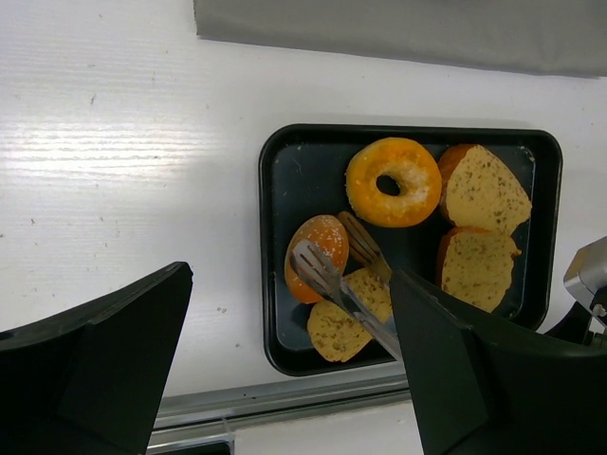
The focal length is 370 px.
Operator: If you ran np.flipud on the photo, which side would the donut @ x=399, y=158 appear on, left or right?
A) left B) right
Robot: B
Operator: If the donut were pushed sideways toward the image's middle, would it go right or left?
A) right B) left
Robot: B
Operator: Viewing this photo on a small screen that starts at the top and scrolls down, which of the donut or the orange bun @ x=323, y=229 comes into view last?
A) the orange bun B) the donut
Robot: A
